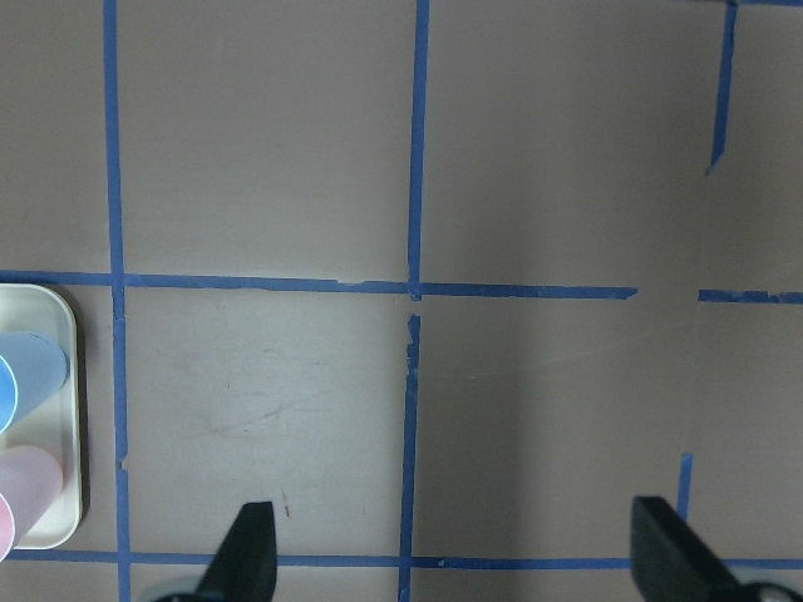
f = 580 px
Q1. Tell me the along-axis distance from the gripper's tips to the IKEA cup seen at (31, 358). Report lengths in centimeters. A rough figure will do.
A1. 26

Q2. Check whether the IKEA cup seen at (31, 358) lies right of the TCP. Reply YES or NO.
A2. NO

